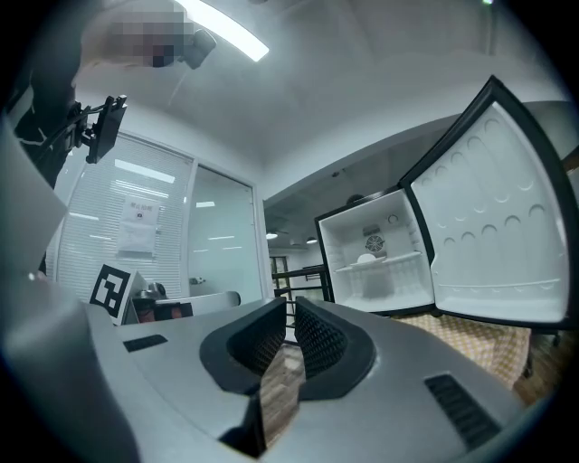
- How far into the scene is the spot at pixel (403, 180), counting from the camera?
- About 0.354 meters
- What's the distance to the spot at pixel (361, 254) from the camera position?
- About 0.648 meters
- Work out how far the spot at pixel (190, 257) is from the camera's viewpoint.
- About 1.098 meters
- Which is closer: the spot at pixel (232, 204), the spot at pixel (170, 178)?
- The spot at pixel (170, 178)
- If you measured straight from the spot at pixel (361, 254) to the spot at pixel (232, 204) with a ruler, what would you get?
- About 1.531 meters
